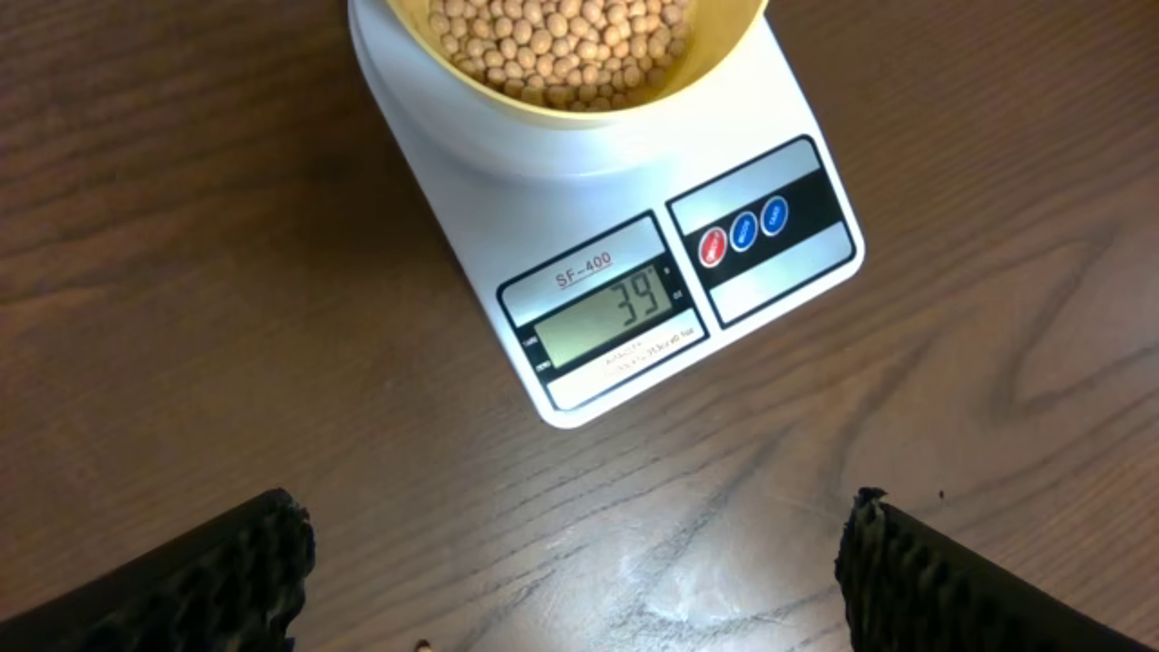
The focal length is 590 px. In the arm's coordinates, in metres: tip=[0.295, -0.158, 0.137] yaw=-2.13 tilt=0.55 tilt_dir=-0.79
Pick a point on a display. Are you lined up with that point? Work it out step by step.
Display: pixel (629, 301)
Where the gripper would land: (531, 435)
Offset right in the picture ≈ 0.035 m
Offset up in the picture ≈ 0.053 m
Picture right, in the arm's axes = (cos(yaw), sin(yaw)) = (cos(-2.13), sin(-2.13)) = (-0.531, -0.848)
Picture up, in the arm's axes = (-sin(yaw), cos(yaw)) = (0.848, -0.531)
Move = offset right × picture right + offset up × picture up = 0.035 × (-0.531, -0.848) + 0.053 × (0.848, -0.531) = (0.026, -0.058) m
New position = tip + move = (0.295, -0.158) + (0.026, -0.058) = (0.321, -0.216) m
Length of the move = √(0.026² + (-0.058)²) = 0.064 m
Lined up (within 0.02 m)? 0.064 ≥ 0.02, so no
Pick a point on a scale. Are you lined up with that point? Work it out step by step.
Scale: pixel (645, 234)
Where the gripper would land: (531, 435)
Offset right in the picture ≈ 0.041 m
Offset up in the picture ≈ 0.078 m
Picture right, in the arm's axes = (cos(yaw), sin(yaw)) = (cos(-2.13), sin(-2.13)) = (-0.531, -0.848)
Picture up, in the arm's axes = (-sin(yaw), cos(yaw)) = (0.848, -0.531)
Move = offset right × picture right + offset up × picture up = 0.041 × (-0.531, -0.848) + 0.078 × (0.848, -0.531) = (0.044, -0.076) m
New position = tip + move = (0.295, -0.158) + (0.044, -0.076) = (0.339, -0.234) m
Length of the move = √(0.044² + (-0.076)²) = 0.088 m
Lined up (within 0.02 m)? 0.088 ≥ 0.02, so no
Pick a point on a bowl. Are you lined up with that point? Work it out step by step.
Bowl: pixel (718, 35)
Where the gripper would land: (531, 435)
Offset right in the picture ≈ 0.052 m
Offset up in the picture ≈ 0.130 m
Picture right, in the arm's axes = (cos(yaw), sin(yaw)) = (cos(-2.13), sin(-2.13)) = (-0.531, -0.848)
Picture up, in the arm's axes = (-sin(yaw), cos(yaw)) = (0.848, -0.531)
Move = offset right × picture right + offset up × picture up = 0.052 × (-0.531, -0.848) + 0.130 × (0.848, -0.531) = (0.083, -0.113) m
New position = tip + move = (0.295, -0.158) + (0.083, -0.113) = (0.378, -0.271) m
Length of the move = √(0.083² + (-0.113)²) = 0.140 m
Lined up (within 0.02 m)? 0.140 ≥ 0.02, so no
